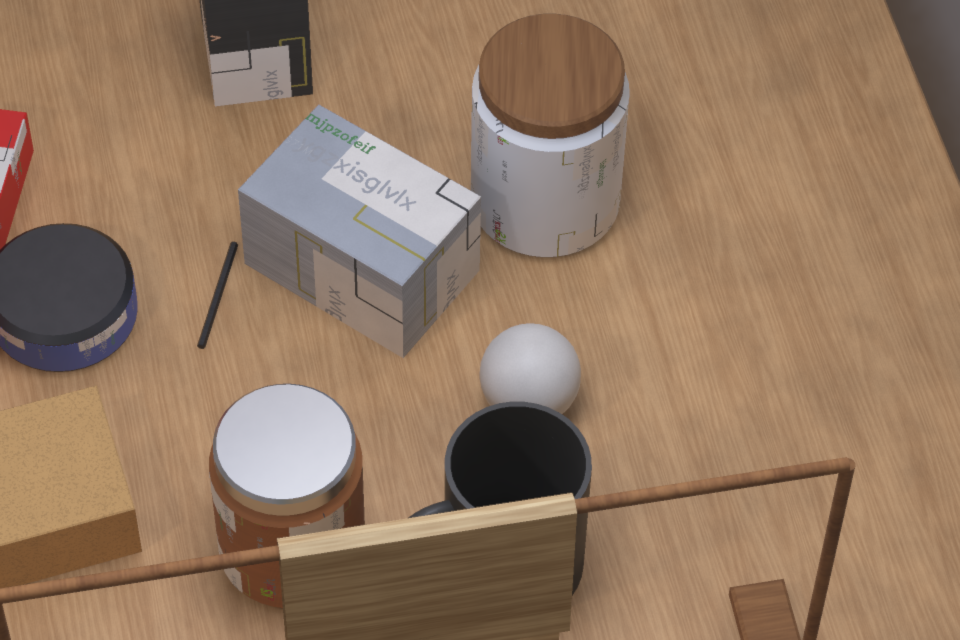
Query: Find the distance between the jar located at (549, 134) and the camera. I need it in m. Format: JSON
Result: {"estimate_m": 1.62}
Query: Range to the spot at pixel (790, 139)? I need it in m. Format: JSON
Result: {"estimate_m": 1.76}
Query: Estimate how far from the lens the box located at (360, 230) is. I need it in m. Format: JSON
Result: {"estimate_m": 1.63}
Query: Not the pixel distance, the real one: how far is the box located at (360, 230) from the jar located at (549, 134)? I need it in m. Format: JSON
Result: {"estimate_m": 0.12}
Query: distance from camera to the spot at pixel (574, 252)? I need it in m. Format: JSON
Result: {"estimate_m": 1.71}
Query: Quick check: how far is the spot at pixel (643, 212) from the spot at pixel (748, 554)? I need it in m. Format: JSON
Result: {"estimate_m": 0.24}
